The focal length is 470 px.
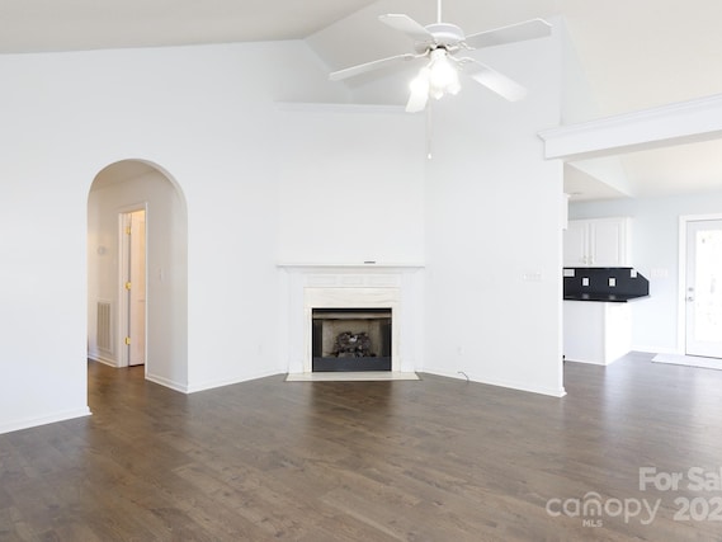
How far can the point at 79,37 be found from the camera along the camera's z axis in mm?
3681

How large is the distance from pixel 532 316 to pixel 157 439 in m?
3.65

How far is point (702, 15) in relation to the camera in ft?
13.5

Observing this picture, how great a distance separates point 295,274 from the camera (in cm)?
567

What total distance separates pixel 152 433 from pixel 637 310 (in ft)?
23.0

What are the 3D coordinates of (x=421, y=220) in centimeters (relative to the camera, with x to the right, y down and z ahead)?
(75, -63, 581)

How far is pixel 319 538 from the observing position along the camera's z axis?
7.34 ft

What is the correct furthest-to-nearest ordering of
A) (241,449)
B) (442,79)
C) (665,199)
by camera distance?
(665,199), (241,449), (442,79)

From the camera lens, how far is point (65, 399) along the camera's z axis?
3.98 meters

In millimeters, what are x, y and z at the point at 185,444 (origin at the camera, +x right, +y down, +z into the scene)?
(-1268, 1258, 3407)

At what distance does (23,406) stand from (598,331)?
635 centimetres

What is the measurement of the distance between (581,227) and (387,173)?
3747 mm

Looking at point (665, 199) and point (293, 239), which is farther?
point (665, 199)

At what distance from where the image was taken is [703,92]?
4.87 m

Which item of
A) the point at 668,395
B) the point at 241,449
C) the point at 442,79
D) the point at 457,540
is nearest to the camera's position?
the point at 457,540

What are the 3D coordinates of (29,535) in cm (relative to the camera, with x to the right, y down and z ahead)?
(-160, 128, 228)

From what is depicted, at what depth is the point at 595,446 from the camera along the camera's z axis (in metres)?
3.37

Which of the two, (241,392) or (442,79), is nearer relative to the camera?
(442,79)

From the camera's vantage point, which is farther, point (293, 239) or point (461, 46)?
point (293, 239)

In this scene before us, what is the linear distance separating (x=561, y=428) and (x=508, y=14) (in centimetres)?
387

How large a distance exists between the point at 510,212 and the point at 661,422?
2367 millimetres

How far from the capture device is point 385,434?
3608 millimetres

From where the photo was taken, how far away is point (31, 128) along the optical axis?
3.78 m
